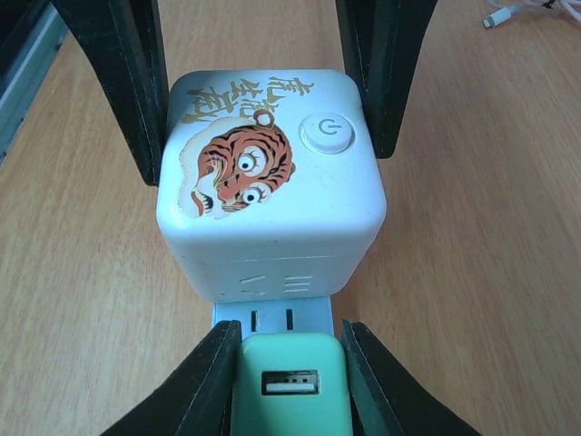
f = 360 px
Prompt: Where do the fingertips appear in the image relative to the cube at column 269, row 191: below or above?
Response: below

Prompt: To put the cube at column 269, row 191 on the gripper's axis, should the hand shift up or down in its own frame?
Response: up

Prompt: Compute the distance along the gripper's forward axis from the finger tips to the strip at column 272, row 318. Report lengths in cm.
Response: 2.4

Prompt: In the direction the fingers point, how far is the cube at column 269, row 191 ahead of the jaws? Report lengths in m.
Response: 0.007

